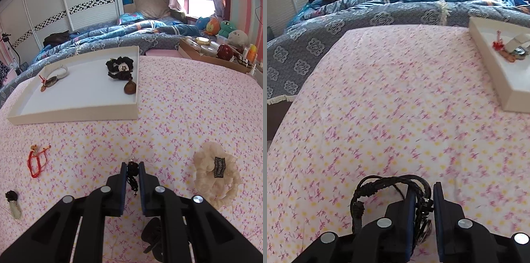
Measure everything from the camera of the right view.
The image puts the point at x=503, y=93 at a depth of 7.2 inches.
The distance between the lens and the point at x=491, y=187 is 5.4 inches.
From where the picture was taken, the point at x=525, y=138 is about 6.4 inches away.
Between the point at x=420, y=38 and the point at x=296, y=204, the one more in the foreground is the point at x=296, y=204.
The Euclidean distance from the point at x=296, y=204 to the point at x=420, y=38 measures 12.5 inches.
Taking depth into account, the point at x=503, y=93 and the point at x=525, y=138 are 2.3 inches apart.
